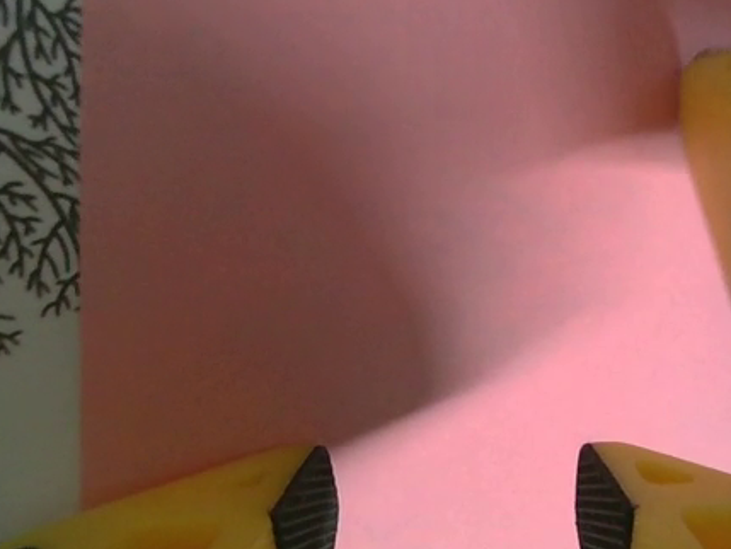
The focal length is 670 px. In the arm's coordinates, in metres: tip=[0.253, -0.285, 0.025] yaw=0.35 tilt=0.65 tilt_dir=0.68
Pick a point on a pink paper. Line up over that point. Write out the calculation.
Pink paper: at (379, 236)
Spot straight below the gripper: (410, 437)
Gap right in the picture ~ -0.005 m
Gap up in the picture ~ 0.033 m
Picture right, in the arm's axes = (cos(yaw), sin(yaw)) = (cos(0.35), sin(0.35)) = (0.939, 0.343)
Picture up, in the arm's axes = (-sin(yaw), cos(yaw)) = (-0.343, 0.939)
Move = gap right * picture right + gap up * picture up = -0.005 * (0.939, 0.343) + 0.033 * (-0.343, 0.939) = (-0.016, 0.029) m
New position = tip + move = (0.253, -0.285) + (-0.016, 0.029) = (0.237, -0.256) m
Distance to move = sqrt((-0.016)**2 + 0.029**2) = 0.033 m
Lined up before the move (within 0.02 m)? 0.033 >= 0.02, so no
